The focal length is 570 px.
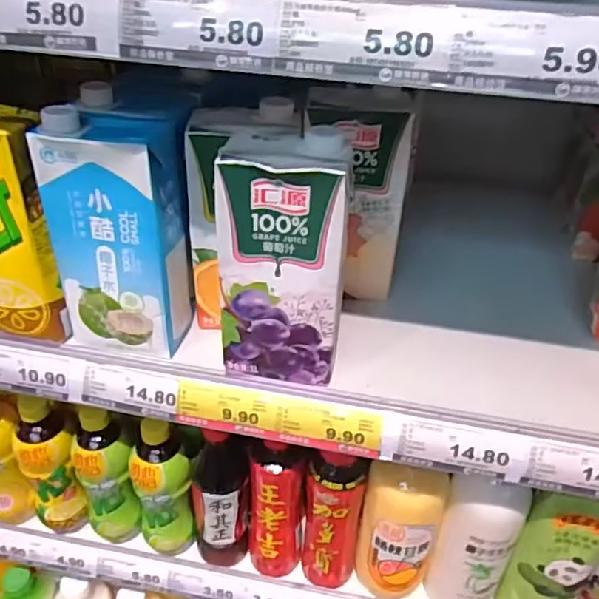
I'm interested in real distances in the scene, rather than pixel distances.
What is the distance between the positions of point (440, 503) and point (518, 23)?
1.454 feet

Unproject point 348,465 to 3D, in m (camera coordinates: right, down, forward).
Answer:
(0.049, 0.164, 0.566)

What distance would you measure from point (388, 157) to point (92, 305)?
0.938 feet

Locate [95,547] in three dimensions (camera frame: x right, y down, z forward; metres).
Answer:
(-0.251, 0.305, 0.702)

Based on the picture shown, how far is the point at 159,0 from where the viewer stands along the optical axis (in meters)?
0.316

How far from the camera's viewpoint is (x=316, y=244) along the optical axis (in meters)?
0.414

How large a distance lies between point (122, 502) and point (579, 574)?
494mm

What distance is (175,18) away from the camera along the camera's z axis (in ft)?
1.035

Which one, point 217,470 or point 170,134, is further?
point 217,470

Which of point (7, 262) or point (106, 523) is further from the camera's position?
point (106, 523)

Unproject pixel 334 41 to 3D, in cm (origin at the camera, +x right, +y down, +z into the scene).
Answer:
(1.9, -13.8, 30.5)

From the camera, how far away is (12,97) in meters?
0.632

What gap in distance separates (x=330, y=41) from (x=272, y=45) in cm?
3.2

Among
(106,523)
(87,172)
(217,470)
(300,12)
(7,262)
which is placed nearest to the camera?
(300,12)

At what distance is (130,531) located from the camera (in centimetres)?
69.2

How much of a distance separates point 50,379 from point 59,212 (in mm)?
159

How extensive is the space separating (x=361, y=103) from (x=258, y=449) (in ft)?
1.144

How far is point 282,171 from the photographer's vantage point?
1.261 feet

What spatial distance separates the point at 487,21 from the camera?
28.9 cm

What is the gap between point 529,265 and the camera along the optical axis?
64.9 centimetres

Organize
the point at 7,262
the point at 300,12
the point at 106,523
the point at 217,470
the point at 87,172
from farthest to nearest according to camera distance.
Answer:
1. the point at 106,523
2. the point at 217,470
3. the point at 7,262
4. the point at 87,172
5. the point at 300,12

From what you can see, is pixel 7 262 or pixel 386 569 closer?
pixel 7 262

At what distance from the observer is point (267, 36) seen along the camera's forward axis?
311mm
